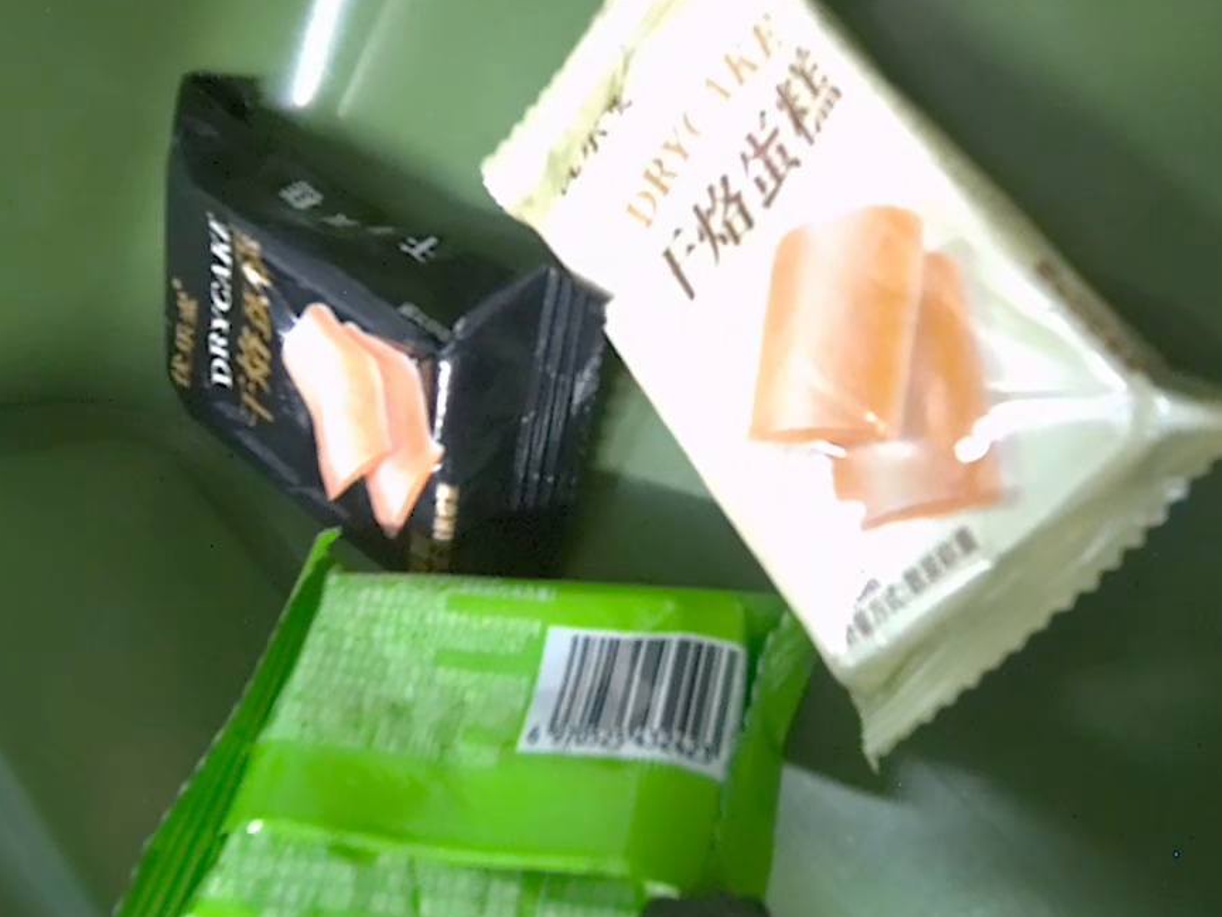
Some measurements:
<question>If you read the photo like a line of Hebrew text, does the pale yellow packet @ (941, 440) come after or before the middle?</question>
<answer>Before</answer>
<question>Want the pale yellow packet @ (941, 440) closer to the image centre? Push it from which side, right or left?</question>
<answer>Right</answer>
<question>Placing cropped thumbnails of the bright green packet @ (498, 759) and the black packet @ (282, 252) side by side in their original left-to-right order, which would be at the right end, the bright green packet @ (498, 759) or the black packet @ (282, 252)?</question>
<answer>The bright green packet</answer>
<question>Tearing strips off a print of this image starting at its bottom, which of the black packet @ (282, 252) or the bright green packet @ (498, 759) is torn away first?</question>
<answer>The bright green packet</answer>
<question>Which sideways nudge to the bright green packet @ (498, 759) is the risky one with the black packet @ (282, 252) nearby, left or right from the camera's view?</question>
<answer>Left</answer>
